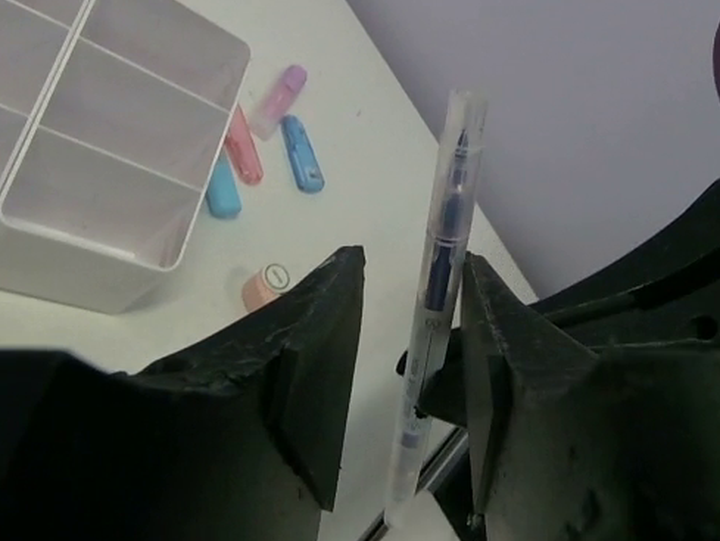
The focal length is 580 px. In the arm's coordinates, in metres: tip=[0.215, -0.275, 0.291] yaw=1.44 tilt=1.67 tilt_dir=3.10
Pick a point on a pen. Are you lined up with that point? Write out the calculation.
Pen: pixel (458, 151)
Spot straight below the gripper: (36, 526)
Error right in the picture ~ -0.020 m (measured in the arm's xy plane; from this camera angle, the point appears right of the landing spot)
Error up in the picture ~ -0.006 m (measured in the arm's xy plane; from this camera angle, the point appears above the landing spot)
Picture right, in the arm's axes = (cos(yaw), sin(yaw)) = (cos(1.44), sin(1.44)) = (0.130, 0.991)
Picture up, in the arm's axes = (-sin(yaw), cos(yaw)) = (-0.991, 0.130)
Move = error right * picture right + error up * picture up = -0.020 * (0.130, 0.991) + (-0.006) * (-0.991, 0.130) = (0.003, -0.021) m
New position = tip + move = (0.215, -0.275) + (0.003, -0.021) = (0.218, -0.296) m
Distance to move = sqrt(0.003**2 + (-0.021)**2) = 0.021 m
Lined up (within 0.02 m)? 0.021 >= 0.02, so no
